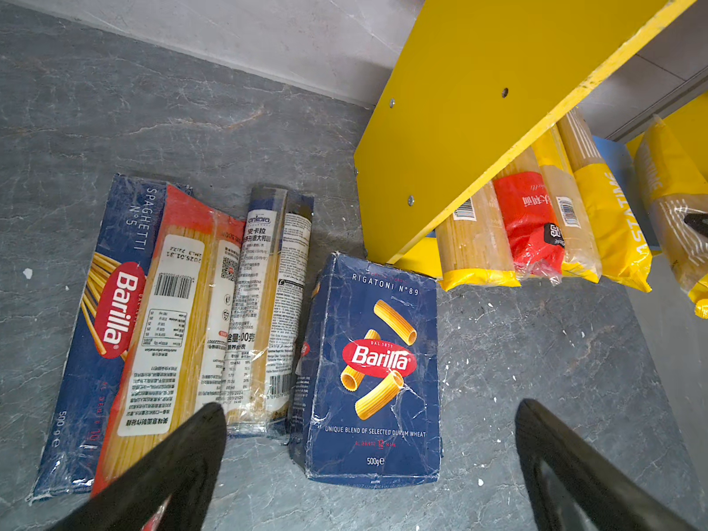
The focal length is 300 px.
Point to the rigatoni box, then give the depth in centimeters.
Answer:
[375,363], 29.6 centimeters

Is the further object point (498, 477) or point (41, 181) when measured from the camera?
point (498, 477)

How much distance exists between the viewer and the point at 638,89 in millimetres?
555

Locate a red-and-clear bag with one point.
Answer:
(172,344)

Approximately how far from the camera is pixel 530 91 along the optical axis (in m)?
0.172

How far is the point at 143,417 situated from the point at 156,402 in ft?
0.039

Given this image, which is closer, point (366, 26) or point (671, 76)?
point (366, 26)

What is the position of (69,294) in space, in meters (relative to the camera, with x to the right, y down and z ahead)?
(-0.277, 0.026, 0.311)

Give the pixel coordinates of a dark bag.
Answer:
[269,299]

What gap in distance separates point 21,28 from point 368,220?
1.580 feet

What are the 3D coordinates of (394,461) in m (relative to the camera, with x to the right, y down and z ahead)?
(0.036, 0.157, 0.262)

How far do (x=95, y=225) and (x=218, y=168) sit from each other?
0.143 meters

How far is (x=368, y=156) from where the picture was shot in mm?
423

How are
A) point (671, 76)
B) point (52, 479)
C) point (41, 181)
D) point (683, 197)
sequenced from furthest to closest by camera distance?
point (671, 76)
point (683, 197)
point (41, 181)
point (52, 479)

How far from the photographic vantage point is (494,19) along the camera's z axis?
0.646ft

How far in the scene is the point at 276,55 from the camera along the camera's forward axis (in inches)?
18.66

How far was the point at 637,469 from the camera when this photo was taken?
462 mm

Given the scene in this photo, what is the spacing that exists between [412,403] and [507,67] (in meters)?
0.270

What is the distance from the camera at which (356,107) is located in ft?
1.723

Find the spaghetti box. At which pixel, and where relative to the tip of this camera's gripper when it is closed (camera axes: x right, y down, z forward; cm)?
[103, 322], offset (-22.4, -0.1, 18.2)

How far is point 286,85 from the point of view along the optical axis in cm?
48.9
